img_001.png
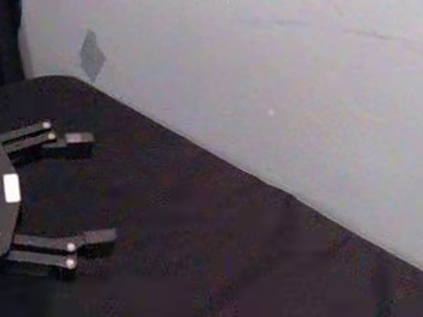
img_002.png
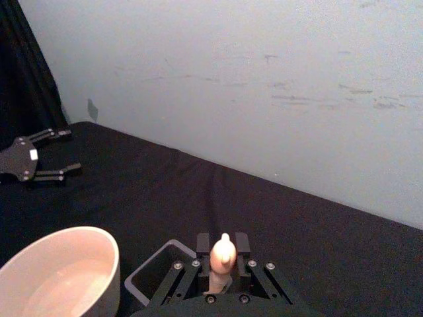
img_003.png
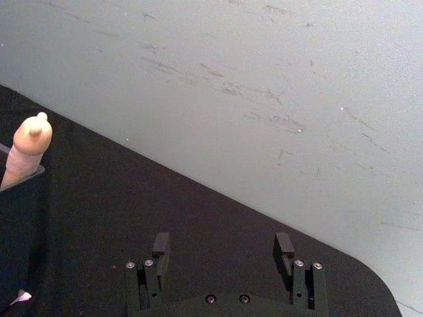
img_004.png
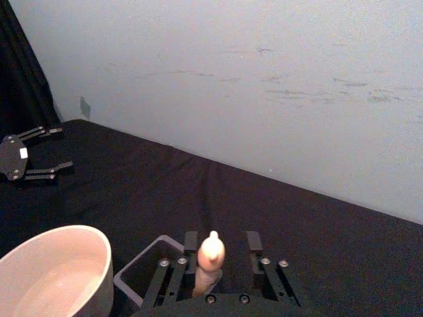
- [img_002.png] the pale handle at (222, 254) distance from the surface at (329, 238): 269 mm
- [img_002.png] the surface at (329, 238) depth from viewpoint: 355 mm
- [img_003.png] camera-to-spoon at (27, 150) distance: 138 mm
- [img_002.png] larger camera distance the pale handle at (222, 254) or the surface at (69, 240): the surface at (69, 240)
